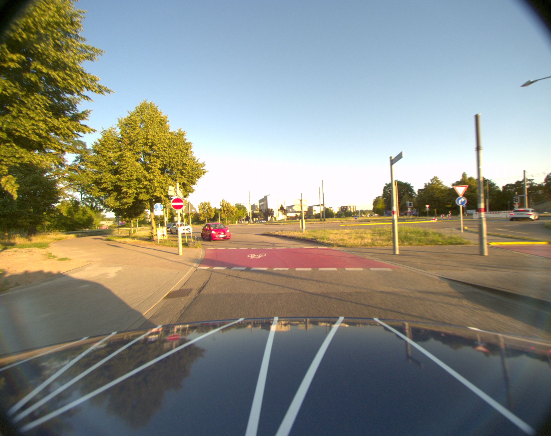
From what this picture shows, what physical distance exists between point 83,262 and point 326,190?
41.0m

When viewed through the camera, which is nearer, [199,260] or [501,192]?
[199,260]

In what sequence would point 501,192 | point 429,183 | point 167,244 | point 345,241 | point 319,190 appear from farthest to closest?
point 501,192 > point 429,183 > point 319,190 > point 167,244 > point 345,241

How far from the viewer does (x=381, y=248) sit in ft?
29.6

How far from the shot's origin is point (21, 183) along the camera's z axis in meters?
17.1

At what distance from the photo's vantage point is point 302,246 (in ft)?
35.9

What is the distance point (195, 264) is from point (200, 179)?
11739mm

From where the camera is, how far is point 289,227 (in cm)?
2868

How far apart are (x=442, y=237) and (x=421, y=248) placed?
9.53 feet

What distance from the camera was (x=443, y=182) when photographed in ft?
205

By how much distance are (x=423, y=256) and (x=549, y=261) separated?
10.3ft

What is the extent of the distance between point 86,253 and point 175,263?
315 inches

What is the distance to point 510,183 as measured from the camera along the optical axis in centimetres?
7516

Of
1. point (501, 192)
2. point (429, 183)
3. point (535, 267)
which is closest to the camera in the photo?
point (535, 267)

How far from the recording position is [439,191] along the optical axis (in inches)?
2469

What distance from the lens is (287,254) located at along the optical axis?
29.1 ft

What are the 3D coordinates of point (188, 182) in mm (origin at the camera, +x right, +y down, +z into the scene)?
(-9134, -3842, 20038)

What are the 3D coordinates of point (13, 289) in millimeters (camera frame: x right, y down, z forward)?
(-7116, 1872, 5228)

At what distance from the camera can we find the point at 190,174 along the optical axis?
1728cm

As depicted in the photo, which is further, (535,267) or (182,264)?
(182,264)

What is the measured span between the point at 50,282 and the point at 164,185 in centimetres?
977

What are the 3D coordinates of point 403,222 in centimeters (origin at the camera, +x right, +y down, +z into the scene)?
(1673, 35, 2557)
